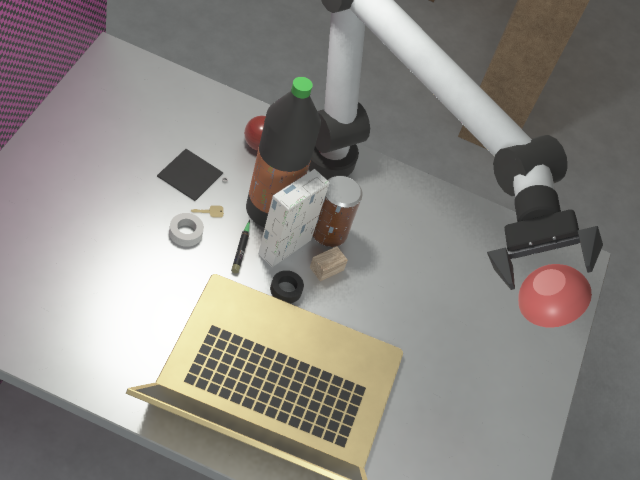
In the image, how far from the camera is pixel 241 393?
5.038ft

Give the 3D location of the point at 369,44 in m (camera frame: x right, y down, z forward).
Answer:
(0.156, -0.617, 3.178)

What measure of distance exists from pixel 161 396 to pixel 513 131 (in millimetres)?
653

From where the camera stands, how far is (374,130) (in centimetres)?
296.0

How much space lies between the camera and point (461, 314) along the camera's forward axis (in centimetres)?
171.9

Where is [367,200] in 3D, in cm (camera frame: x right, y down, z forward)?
(8.6, -7.2, 182.8)

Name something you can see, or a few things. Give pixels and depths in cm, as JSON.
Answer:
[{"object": "box", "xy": [293, 217], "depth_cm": 161.1}, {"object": "can", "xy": [337, 211], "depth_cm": 166.5}]

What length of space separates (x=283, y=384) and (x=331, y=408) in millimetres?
83

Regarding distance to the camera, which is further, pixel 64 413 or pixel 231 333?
pixel 64 413

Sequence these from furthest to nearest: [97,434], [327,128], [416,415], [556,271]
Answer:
[97,434]
[327,128]
[416,415]
[556,271]

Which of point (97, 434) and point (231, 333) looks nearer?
point (231, 333)

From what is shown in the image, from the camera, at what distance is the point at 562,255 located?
1.843 metres

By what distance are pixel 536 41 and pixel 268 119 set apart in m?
1.313

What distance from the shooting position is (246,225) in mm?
1729

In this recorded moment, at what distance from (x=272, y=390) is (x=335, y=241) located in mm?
310

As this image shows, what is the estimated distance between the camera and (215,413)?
1426 millimetres

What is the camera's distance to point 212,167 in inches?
70.75

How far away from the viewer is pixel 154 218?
1.711 metres
